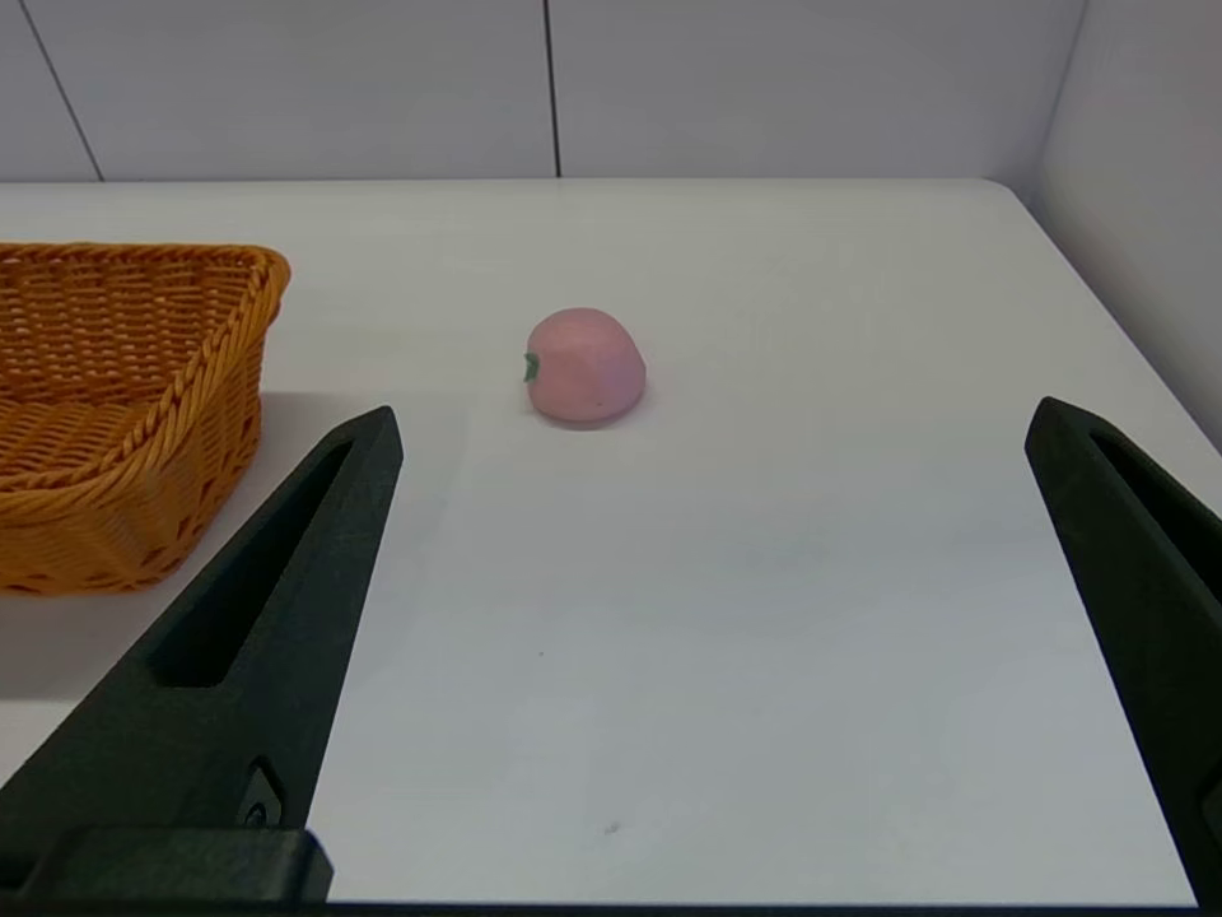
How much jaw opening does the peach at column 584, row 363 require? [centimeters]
6.3 centimeters

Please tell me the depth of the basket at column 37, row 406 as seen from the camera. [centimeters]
45.0 centimeters

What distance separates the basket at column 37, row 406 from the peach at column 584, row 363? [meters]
0.310 meters

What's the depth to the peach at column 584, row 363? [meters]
0.427 meters

